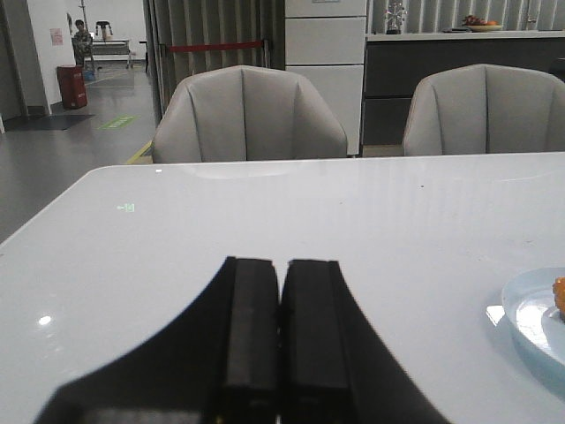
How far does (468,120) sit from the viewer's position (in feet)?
3.519

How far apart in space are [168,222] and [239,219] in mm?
102

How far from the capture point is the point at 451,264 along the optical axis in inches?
19.67

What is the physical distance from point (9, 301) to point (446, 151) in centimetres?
94.6

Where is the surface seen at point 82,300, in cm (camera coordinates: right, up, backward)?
(-20.4, -11.0, -44.4)

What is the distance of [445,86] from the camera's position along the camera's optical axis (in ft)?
3.508

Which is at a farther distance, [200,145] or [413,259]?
[200,145]

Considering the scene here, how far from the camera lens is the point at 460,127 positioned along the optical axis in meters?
1.069

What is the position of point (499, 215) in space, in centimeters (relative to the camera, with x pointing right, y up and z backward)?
(31.0, -3.3, -62.7)

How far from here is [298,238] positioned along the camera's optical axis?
569mm

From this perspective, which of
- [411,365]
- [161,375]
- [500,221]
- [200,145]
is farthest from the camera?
[200,145]

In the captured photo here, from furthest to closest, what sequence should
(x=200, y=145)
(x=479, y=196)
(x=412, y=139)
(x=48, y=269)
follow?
(x=200, y=145), (x=412, y=139), (x=479, y=196), (x=48, y=269)

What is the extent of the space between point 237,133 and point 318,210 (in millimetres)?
559

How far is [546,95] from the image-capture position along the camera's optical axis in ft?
3.398

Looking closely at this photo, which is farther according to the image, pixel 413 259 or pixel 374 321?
pixel 413 259

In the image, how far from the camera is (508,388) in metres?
0.329

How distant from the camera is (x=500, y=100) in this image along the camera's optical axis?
1.071 meters

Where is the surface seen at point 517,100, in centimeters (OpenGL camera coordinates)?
(56.7, 22.3, -105.6)

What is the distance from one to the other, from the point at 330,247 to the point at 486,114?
0.752 metres

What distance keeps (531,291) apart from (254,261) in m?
0.435

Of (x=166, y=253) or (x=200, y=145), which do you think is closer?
(x=166, y=253)

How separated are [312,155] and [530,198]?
53.6 centimetres

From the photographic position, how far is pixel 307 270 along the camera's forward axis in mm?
105
